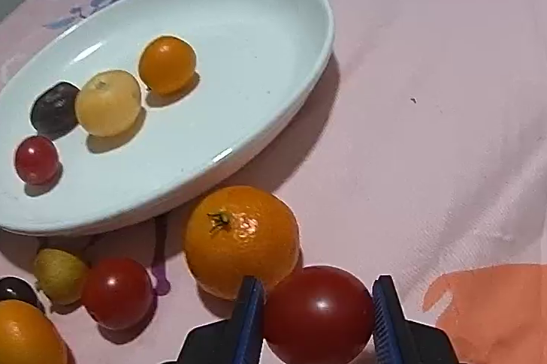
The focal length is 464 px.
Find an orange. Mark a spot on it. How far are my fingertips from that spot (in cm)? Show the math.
Where the fingertips would meet: at (322, 300), depth ≈ 12.9 cm
Orange: at (242, 241), depth ≈ 16.0 cm
Ahead = object depth − fingertip depth = 16.0 − 12.9 = 3.1 cm
Right of the fingertips ≈ -2.8 cm
Down from the fingertips ≈ -1.3 cm
Straight-line distance = √(ahead² + right² + down²) = √(3.1² + (-2.8)² + (-1.3)²) = 4.4 cm
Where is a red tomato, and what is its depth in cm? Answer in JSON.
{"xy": [318, 319], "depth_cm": 11.2}
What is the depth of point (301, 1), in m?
0.296
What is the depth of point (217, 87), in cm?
28.0
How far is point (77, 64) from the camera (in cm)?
33.3
